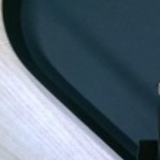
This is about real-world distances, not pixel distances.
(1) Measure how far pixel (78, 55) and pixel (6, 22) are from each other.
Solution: 0.073 m
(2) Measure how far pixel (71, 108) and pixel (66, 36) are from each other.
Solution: 0.065 m
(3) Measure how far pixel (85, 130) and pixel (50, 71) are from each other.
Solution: 0.062 m
